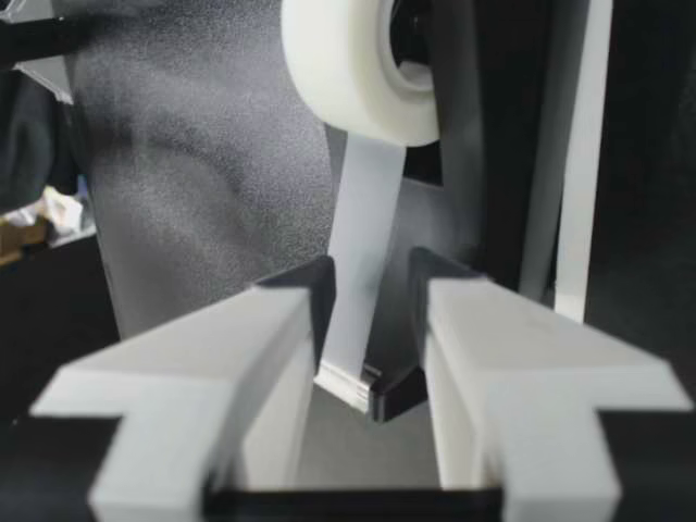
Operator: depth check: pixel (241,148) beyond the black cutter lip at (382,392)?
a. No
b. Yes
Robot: b
